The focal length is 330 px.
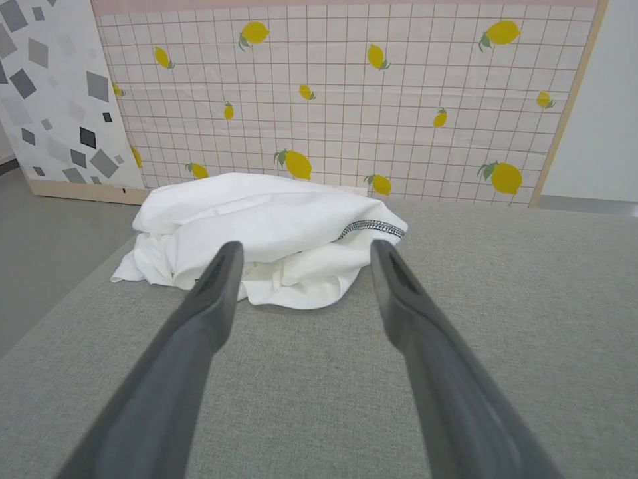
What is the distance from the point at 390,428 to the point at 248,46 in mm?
915

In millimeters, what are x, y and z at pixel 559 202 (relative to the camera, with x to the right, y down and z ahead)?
(793, -123, 1115)

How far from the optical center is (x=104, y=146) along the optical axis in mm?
1068

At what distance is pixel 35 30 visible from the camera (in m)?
0.86

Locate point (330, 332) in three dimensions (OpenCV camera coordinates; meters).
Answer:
(0.009, 0.078, 0.279)

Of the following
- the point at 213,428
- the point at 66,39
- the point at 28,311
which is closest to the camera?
the point at 213,428

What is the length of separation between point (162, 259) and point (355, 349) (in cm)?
21.7

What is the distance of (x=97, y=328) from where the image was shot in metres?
0.28

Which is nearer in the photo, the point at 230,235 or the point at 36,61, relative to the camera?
the point at 230,235

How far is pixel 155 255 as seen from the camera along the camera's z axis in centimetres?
33.9

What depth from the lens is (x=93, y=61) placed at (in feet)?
2.95

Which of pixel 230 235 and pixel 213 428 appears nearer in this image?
pixel 213 428

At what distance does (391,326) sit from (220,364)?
0.669ft

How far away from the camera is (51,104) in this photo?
39.35 inches

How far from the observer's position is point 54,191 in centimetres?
122.9

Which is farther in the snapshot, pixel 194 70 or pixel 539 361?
pixel 194 70

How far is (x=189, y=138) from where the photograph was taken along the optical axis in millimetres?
1007

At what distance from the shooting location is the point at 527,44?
0.75m

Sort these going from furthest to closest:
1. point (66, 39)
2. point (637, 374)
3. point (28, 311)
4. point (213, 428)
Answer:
1. point (66, 39)
2. point (28, 311)
3. point (637, 374)
4. point (213, 428)

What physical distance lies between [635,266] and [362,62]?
709mm

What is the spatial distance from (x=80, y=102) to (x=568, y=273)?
4.297 feet

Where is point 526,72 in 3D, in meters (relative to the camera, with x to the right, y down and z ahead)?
(0.495, -0.400, 0.785)

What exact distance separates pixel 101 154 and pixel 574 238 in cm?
131.6
